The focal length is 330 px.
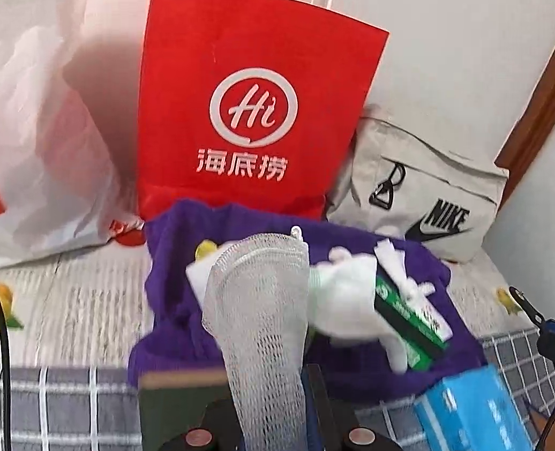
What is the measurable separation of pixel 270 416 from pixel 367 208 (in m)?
0.358

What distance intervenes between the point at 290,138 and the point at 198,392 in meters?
0.259

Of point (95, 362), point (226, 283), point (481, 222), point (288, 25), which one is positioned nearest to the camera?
point (226, 283)

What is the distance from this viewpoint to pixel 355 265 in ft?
0.918

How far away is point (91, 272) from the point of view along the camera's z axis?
0.298m

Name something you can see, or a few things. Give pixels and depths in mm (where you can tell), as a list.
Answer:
- purple cloth [176,305]: 272 mm
- white mesh sleeve [264,347]

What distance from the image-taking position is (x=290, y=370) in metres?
0.095

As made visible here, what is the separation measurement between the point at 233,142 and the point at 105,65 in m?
0.203

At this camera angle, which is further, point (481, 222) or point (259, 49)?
point (481, 222)

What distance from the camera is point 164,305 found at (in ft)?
0.826

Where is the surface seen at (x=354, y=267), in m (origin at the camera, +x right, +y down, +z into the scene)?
(0.066, 0.035, 0.278)

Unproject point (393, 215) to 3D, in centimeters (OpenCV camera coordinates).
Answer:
(15.3, -1.7, 42.0)

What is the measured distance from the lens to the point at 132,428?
188 mm

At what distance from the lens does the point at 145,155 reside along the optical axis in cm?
32.8

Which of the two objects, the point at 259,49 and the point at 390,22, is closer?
the point at 259,49

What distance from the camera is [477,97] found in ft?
1.699

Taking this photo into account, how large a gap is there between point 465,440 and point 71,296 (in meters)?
0.386

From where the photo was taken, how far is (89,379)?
201 mm
